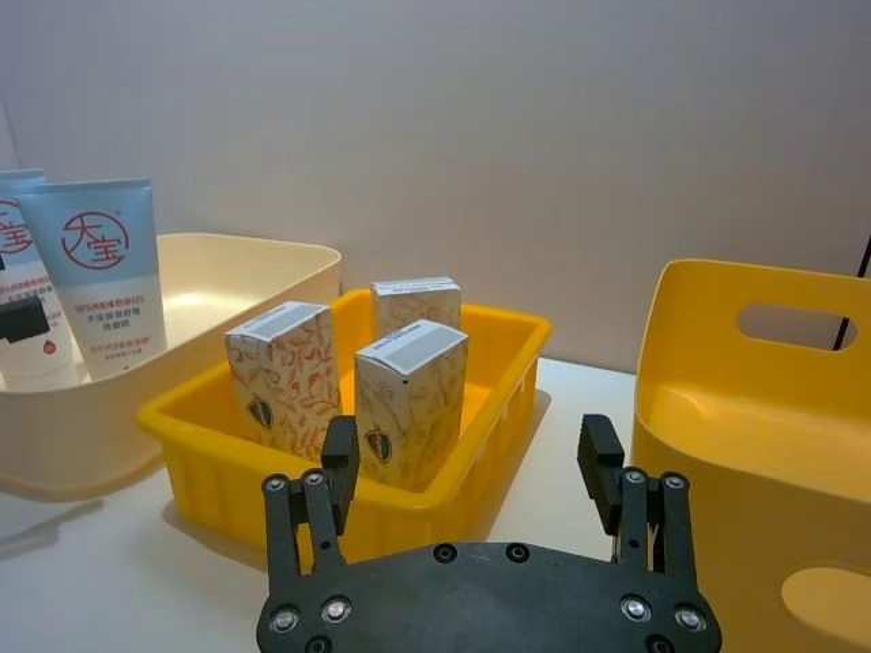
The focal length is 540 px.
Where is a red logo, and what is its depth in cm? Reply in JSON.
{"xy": [101, 244], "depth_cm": 35.4}
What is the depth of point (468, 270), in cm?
52.9
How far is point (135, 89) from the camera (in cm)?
61.0
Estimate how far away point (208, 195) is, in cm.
62.6
